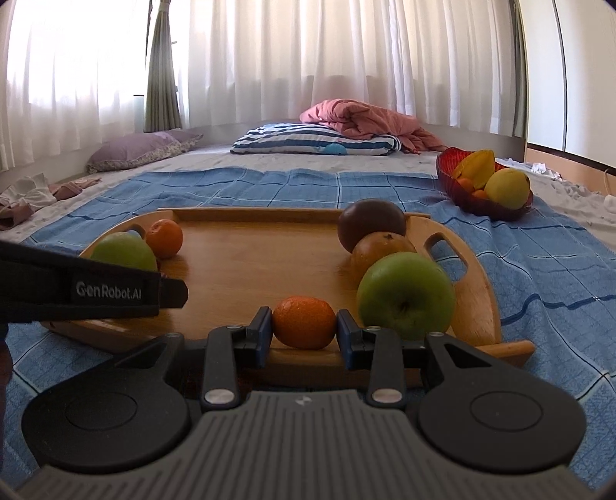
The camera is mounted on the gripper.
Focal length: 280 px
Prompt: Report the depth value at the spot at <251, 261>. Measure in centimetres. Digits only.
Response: 27.8

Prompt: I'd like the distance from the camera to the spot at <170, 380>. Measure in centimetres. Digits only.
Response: 6.5

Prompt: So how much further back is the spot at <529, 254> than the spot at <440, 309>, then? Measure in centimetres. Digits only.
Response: 15.3

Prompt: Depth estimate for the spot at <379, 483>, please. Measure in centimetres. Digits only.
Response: 3.3

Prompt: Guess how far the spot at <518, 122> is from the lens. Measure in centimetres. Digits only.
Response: 132.5

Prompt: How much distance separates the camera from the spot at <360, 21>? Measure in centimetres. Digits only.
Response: 129.3

